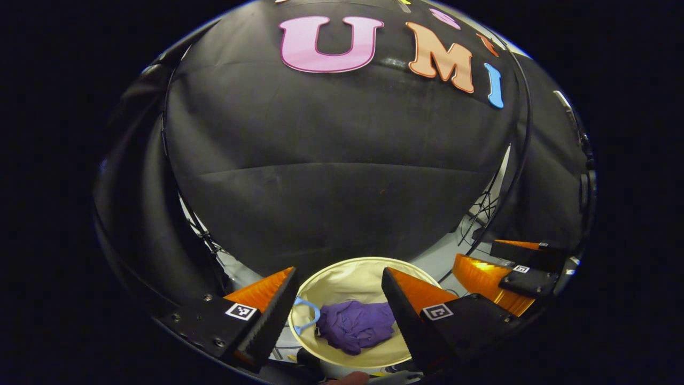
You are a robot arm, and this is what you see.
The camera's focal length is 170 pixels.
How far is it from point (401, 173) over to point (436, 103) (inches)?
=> Around 11.6 inches.
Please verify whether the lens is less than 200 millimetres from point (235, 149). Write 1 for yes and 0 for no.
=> 0
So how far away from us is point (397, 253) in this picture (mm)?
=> Around 798 millimetres.
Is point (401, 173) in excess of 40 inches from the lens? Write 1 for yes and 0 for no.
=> 0
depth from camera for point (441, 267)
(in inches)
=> Around 37.8 inches.
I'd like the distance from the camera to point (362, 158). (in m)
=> Around 0.476 metres.
